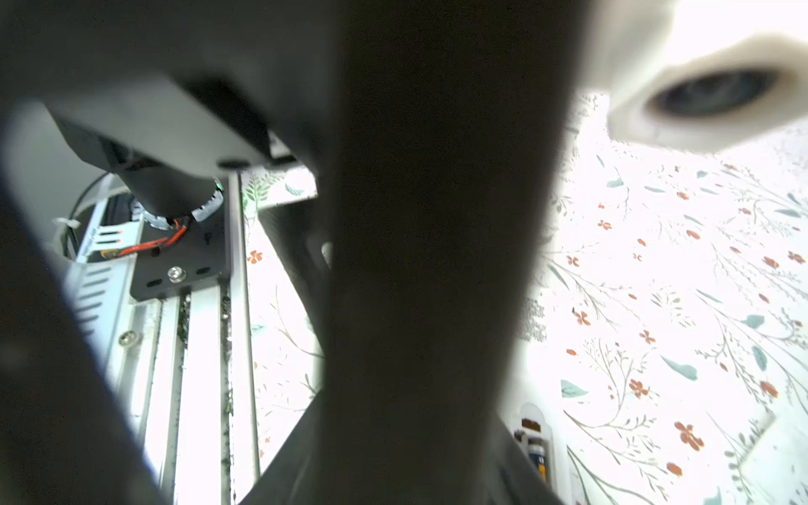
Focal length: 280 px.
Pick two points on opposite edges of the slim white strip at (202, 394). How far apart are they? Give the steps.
Real span ≈ 2.9 cm
Edge pixels: (181, 395), (225, 394)
Span in pixels = sqrt((225 - 181)^2 + (395 - 394)^2) = 44 px
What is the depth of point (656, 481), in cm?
18.1
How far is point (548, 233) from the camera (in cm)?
31.0
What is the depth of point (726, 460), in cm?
19.1
